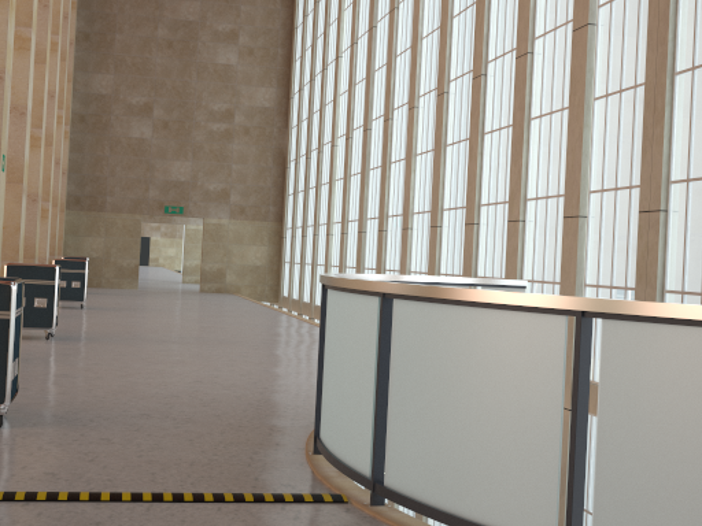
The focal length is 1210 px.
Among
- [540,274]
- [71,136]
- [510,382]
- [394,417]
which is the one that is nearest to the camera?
[510,382]

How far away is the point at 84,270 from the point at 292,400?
2302cm

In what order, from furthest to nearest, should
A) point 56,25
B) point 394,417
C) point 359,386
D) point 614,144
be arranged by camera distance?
point 56,25 → point 614,144 → point 359,386 → point 394,417

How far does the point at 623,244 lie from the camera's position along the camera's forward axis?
20.2 metres

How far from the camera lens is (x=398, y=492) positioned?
29.8 ft

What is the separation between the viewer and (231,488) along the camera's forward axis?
10065mm

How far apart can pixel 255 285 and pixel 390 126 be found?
2461 centimetres

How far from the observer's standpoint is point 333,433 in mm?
10753

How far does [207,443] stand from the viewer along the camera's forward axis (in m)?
12.4

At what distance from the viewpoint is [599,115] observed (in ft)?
70.3

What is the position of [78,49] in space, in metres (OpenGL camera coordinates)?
(-13.22, 10.38, -59.42)

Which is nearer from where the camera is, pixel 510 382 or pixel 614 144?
pixel 510 382

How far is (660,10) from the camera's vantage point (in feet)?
61.7

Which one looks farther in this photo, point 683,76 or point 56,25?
point 56,25

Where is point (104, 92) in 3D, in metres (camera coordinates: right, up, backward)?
(-12.01, 8.35, -59.67)

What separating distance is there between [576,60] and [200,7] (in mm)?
40980

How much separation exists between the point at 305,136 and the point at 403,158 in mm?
20320

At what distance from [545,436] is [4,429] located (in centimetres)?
703

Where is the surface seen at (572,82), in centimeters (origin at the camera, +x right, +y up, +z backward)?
(413, 336, -2242)

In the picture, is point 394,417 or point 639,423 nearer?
point 639,423

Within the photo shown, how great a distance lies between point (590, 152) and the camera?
2178cm

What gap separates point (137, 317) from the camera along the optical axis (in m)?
35.3

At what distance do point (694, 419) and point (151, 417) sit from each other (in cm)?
857
